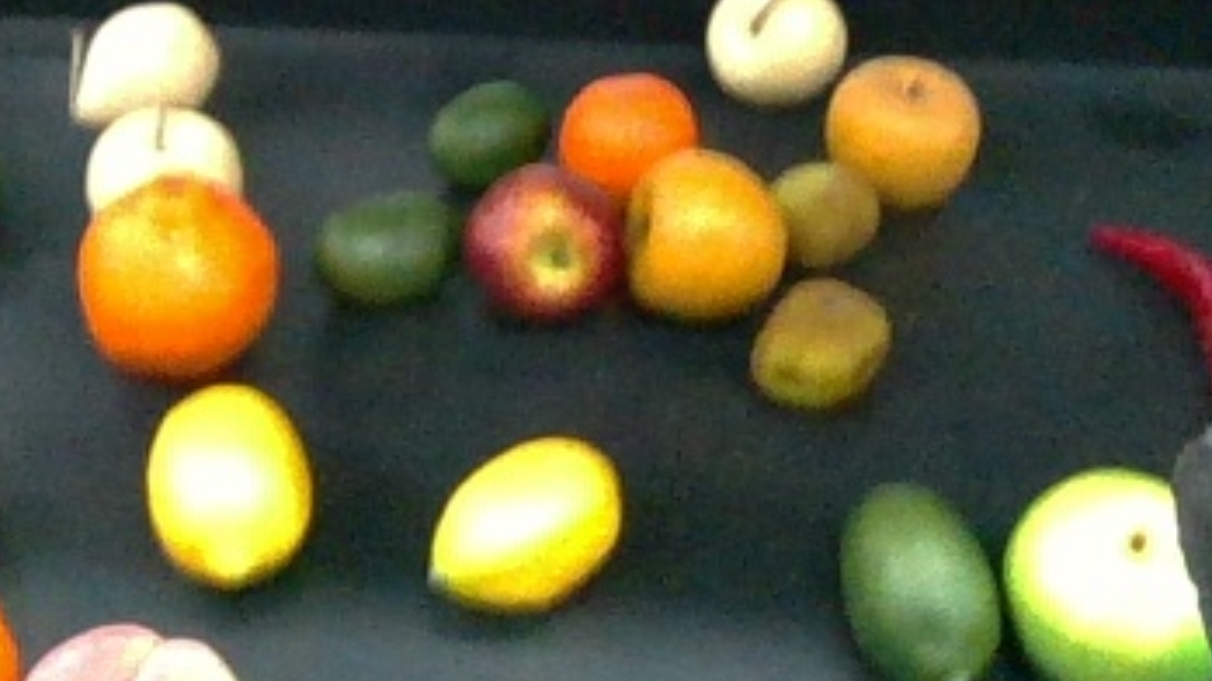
If this photo were rotated 90 degrees clockwise, would the similar yellow oval fruit located at (230,481) end up above or below the red chili located at (1210,310)?
[A] above [B] below
A
Suppose the image is cut in two down the middle and only the right piece is saved. Is the red chili located at (1210,310) in the saved piece?
[A] yes [B] no
A
If you rotated this photo by 180 degrees, would the similar yellow oval fruit located at (230,481) be the lower of the two, compared with the green avocado located at (922,585)?
[A] no [B] yes
B
Reading the image line by line, starting at the top like a page of text, which of the red chili located at (1210,310) or the lemon located at (529,519) comes later?
[A] the red chili [B] the lemon
B
Would a block dropped immediately to the image-right of the lemon located at (529,519) crowd the space between the lemon located at (529,519) and the green avocado located at (922,585)?
[A] no [B] yes
B
Scanning the picture right to left like Arabic text, which would you reach first, the green avocado located at (922,585) or the lemon located at (529,519)?
[A] the lemon [B] the green avocado
B
